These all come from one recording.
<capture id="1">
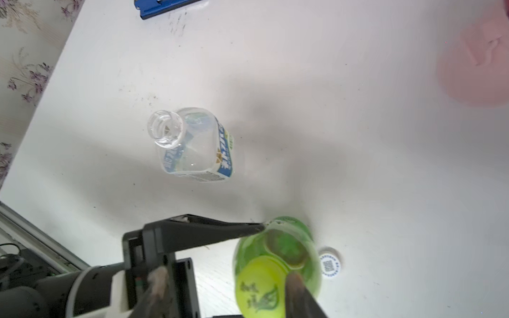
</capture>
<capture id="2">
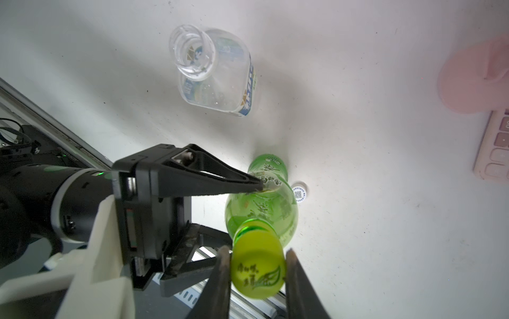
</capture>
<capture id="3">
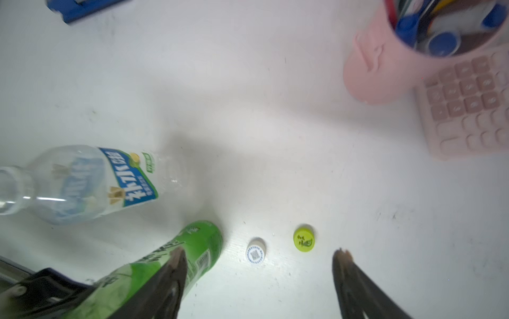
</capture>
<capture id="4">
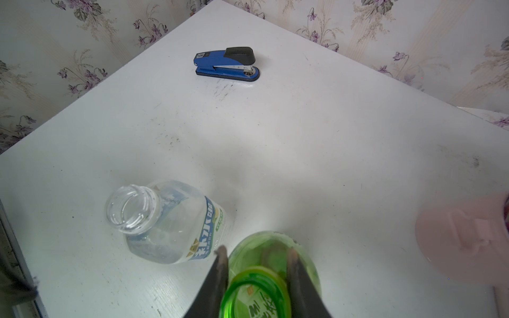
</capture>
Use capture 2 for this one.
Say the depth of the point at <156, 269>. 14.9cm.
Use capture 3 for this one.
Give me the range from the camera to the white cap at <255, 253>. 26.9cm.
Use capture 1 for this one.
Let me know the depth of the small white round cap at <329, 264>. 33.3cm.
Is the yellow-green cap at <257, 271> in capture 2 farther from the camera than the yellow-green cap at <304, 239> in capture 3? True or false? False.
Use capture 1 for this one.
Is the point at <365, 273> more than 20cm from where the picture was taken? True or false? True.
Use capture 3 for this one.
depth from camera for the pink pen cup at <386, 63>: 18.6cm.
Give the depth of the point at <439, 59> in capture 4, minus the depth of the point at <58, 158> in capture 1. -9.1cm.
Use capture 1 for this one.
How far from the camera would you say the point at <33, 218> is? 43.0cm.
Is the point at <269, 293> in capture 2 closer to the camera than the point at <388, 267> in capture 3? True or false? True.
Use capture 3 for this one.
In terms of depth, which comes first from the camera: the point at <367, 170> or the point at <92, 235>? The point at <367, 170>.
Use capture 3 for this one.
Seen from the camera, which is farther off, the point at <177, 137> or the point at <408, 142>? The point at <177, 137>.
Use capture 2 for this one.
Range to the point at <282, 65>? 29.5cm.
